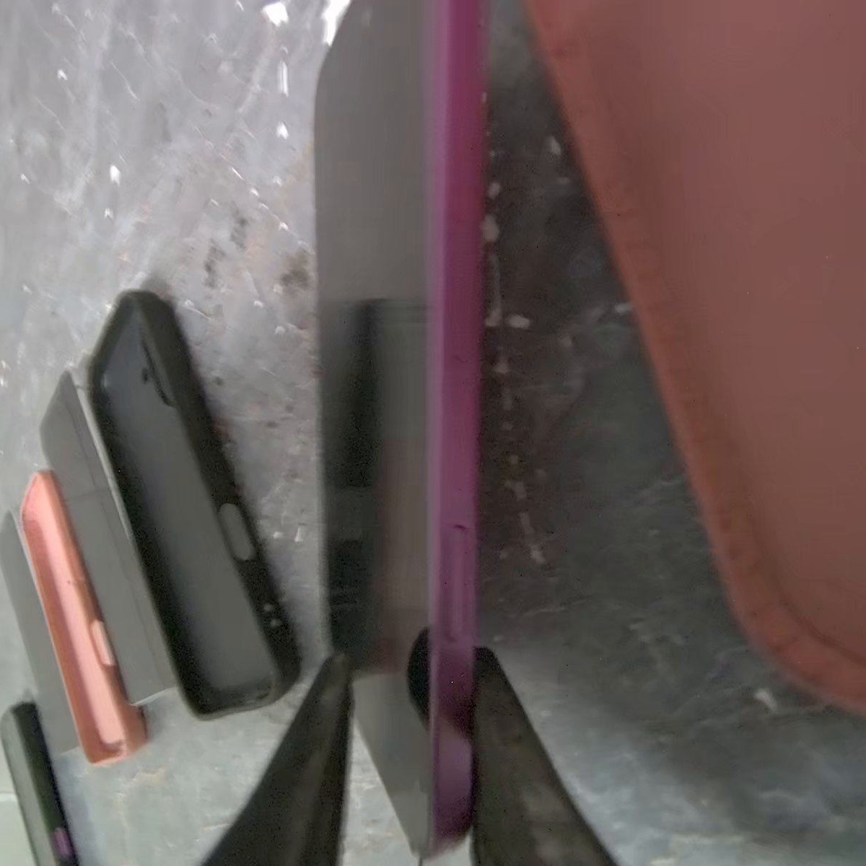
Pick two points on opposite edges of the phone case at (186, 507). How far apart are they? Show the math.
Actual size ~ 15.6 cm
Edges: (117, 298), (252, 707)
Size in the image = sqrt((252 - 117)**2 + (707 - 298)**2) = 431 px
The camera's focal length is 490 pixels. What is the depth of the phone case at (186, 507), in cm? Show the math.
Depth = focal length * actual size / size in the image = 490 * 15.6 / 431 = 17.7 cm
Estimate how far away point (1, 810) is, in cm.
49.0
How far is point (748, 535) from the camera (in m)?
0.083
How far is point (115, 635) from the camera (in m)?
0.242
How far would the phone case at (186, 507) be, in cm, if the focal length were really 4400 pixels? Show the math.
Depth = focal length * actual size / size in the image = 4400 * 15.6 / 431 = 159.3 cm
